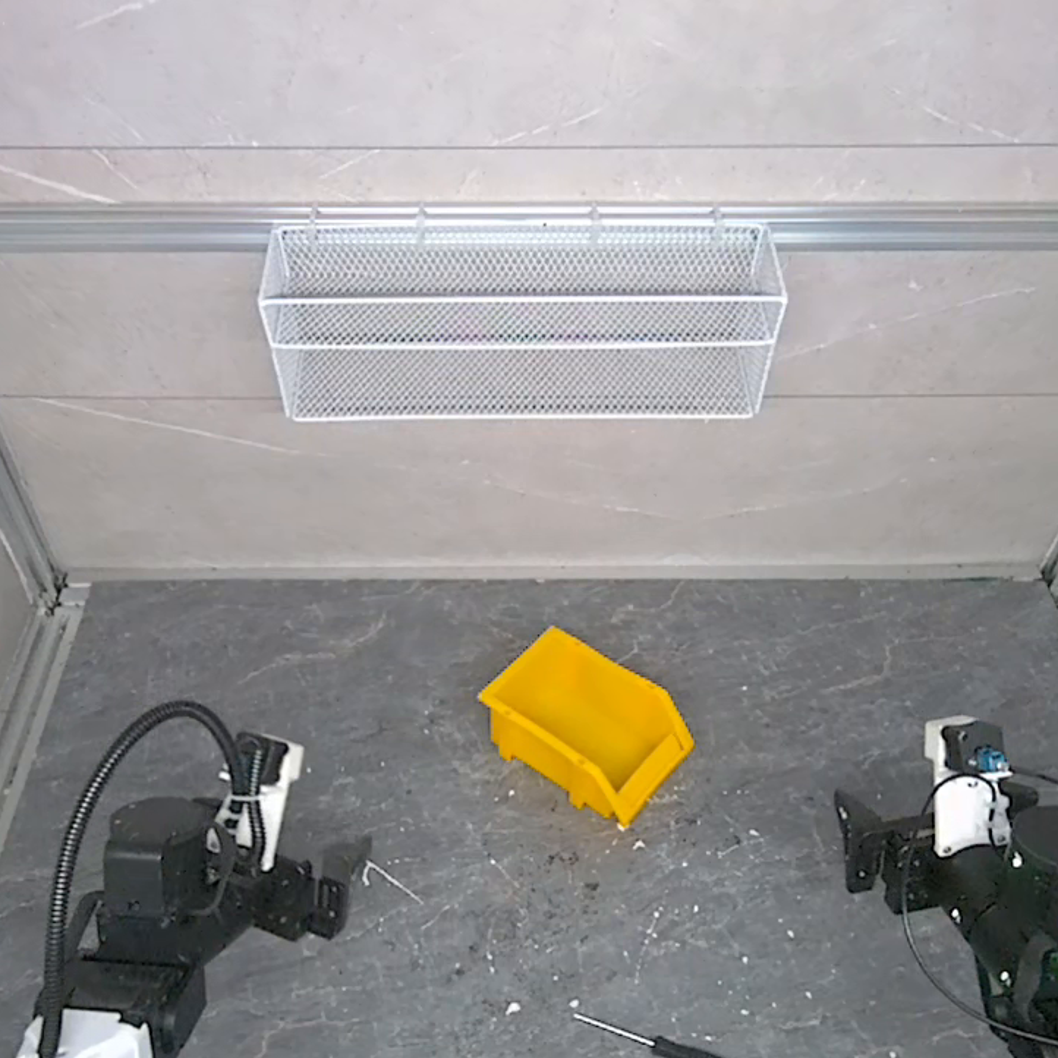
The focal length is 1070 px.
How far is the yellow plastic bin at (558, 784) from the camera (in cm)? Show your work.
Physical size ≈ 15.2 cm
Opposite edges: (493, 739), (623, 830)
Size in pixels = sqrt((623 - 493)^2 + (830 - 739)^2) = 159 px
Distance = focal length * physical size / size in pixels = 1070 * 15.2 / 159 = 102.3 cm
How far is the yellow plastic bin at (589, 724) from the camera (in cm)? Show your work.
Physical size ≈ 19.6 cm
Opposite edges: (502, 672), (676, 777)
Size in pixels = sqrt((676 - 502)^2 + (777 - 672)^2) = 203 px
Distance = focal length * physical size / size in pixels = 1070 * 19.6 / 203 = 103.3 cm
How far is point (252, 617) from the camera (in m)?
1.198
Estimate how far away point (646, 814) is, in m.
1.025
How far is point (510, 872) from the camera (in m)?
0.990
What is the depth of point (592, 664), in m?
1.067
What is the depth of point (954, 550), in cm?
126.1
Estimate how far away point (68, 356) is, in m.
1.055
